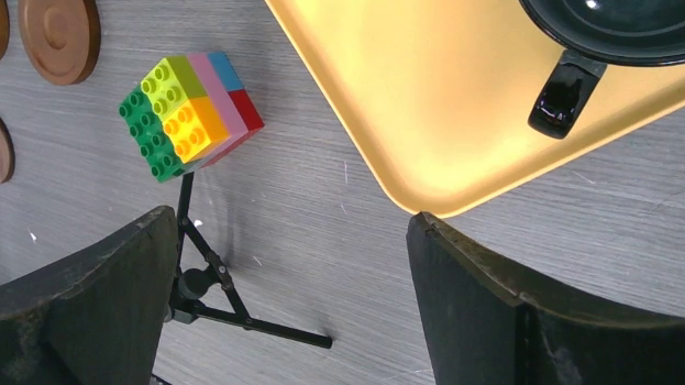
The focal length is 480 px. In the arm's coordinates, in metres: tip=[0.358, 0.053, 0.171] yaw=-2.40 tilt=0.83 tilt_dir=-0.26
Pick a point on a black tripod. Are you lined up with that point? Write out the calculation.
Black tripod: at (195, 281)
Going straight down, the gripper lands at: (430, 143)
Error right in the picture: about -0.150 m
Error up in the picture: about -0.105 m
Picture right, in the arm's axes = (cos(yaw), sin(yaw)) = (cos(-2.40), sin(-2.40)) = (-0.737, -0.675)
Picture up, in the arm's axes = (-sin(yaw), cos(yaw)) = (0.675, -0.737)
Move = error right * picture right + error up * picture up = -0.150 * (-0.737, -0.675) + (-0.105) * (0.675, -0.737) = (0.040, 0.179) m
New position = tip + move = (0.358, 0.053) + (0.040, 0.179) = (0.398, 0.232) m
Distance to move = sqrt(0.040^2 + 0.179^2) = 0.183 m
Lined up (within 0.02 m)? 0.183 >= 0.02, so no
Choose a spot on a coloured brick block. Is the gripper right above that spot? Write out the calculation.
Coloured brick block: at (172, 84)
Going straight down, the gripper lands at: (430, 143)
Error right in the picture: about -0.153 m
Error up in the picture: about 0.034 m
Picture right, in the arm's axes = (cos(yaw), sin(yaw)) = (cos(-2.40), sin(-2.40)) = (-0.737, -0.675)
Picture up, in the arm's axes = (-sin(yaw), cos(yaw)) = (0.675, -0.737)
Move = error right * picture right + error up * picture up = -0.153 * (-0.737, -0.675) + 0.034 * (0.675, -0.737) = (0.136, 0.078) m
New position = tip + move = (0.358, 0.053) + (0.136, 0.078) = (0.494, 0.131) m
Distance to move = sqrt(0.136^2 + 0.078^2) = 0.157 m
Lined up (within 0.02 m)? 0.157 >= 0.02, so no
